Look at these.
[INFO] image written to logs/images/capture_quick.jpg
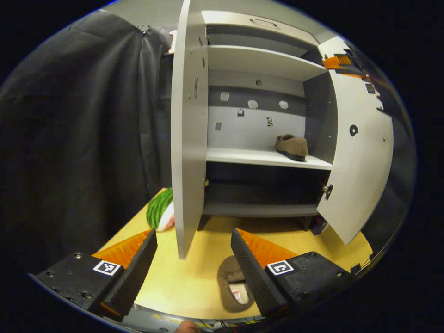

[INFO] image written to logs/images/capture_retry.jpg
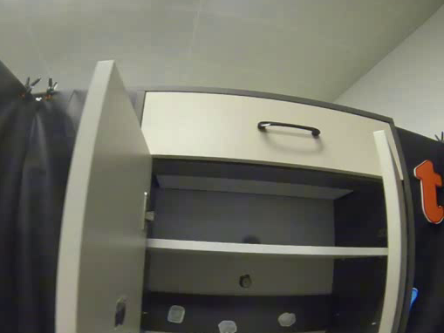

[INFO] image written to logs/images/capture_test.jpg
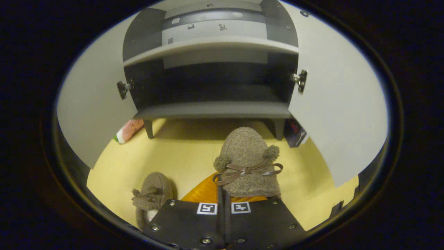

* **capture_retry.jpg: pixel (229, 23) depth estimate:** 137.3 centimeters
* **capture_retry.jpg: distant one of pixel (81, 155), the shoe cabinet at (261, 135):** the shoe cabinet at (261, 135)
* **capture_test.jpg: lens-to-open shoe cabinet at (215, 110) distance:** 26.1 centimeters
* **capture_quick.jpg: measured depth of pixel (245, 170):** 68.2 centimeters
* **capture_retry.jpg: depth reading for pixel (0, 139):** 55.6 centimeters
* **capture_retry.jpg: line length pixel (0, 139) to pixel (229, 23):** 131.8 centimeters
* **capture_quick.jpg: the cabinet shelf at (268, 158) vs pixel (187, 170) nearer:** pixel (187, 170)
